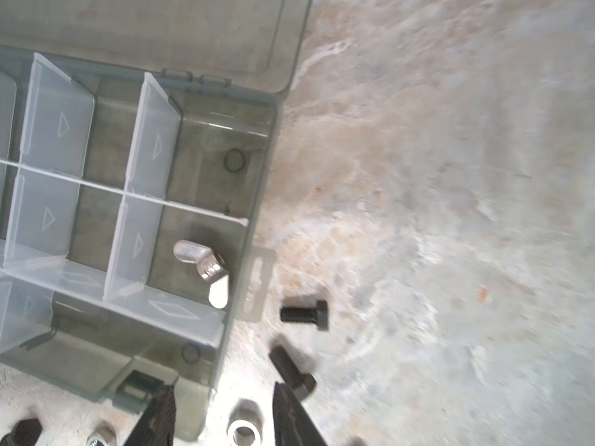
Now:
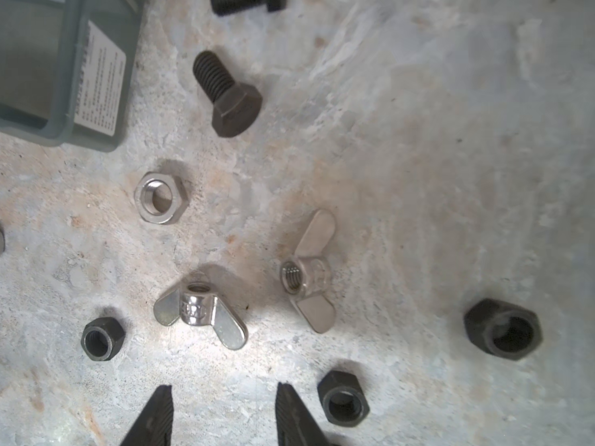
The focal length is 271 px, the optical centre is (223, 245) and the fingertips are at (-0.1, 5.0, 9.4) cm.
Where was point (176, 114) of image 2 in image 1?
[252, 371]
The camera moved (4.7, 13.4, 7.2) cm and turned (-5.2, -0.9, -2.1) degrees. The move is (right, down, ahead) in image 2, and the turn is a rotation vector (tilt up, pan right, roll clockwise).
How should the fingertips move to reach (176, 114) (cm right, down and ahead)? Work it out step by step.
In image 1: (252, 371)
Lens distortion: small, but non-square pixels can throw off triangulation
Depth ≈ 14.0 cm
Right of the camera ≈ -2.4 cm
Down from the camera ≈ -6.4 cm
Offset = (right, down, depth) - fingertips = (-2.4, -6.4, 14.0) - (-0.1, 5.0, 9.4) = (-2.3, -11.4, 4.6) cm
Would the fingertips close on that exact spot? no
